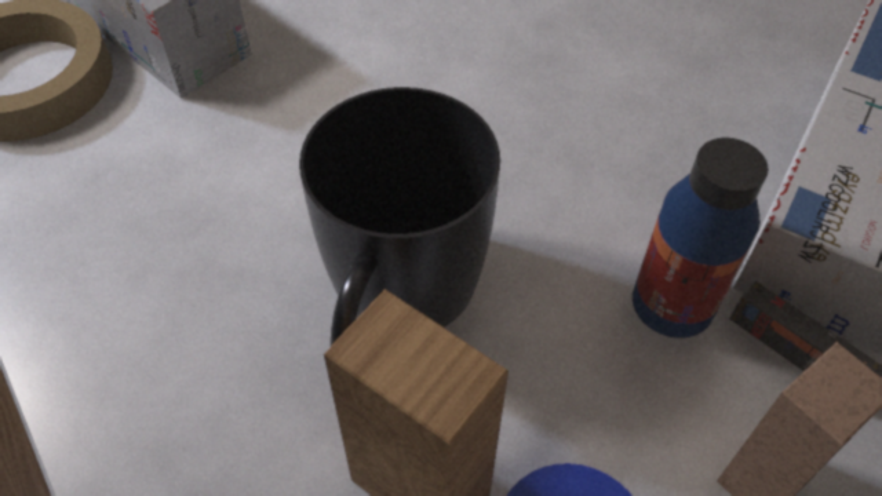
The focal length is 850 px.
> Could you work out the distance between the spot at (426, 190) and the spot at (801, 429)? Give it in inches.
9
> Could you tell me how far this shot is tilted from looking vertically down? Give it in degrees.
36
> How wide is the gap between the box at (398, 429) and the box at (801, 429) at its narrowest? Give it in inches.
4
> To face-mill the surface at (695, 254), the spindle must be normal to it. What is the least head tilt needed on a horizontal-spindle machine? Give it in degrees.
1
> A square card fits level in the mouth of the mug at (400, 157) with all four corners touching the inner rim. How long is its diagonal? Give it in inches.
3
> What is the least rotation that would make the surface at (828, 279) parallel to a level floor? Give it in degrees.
90
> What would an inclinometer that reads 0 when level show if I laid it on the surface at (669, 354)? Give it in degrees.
0
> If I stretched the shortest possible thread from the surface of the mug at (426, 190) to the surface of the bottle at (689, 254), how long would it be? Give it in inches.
3
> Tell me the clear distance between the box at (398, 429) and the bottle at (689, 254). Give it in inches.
5
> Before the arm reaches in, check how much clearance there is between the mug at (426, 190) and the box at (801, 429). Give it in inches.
5
